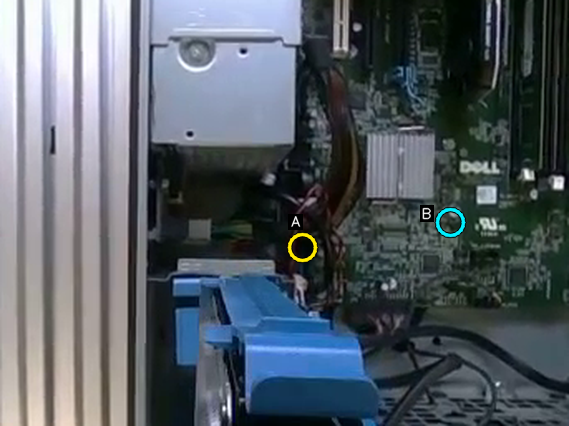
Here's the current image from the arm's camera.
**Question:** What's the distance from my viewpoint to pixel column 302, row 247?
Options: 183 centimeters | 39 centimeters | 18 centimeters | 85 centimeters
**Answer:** 39 centimeters

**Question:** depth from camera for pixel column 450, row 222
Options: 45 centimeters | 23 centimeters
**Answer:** 45 centimeters

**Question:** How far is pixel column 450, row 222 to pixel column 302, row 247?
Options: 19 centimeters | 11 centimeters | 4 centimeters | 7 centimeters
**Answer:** 11 centimeters

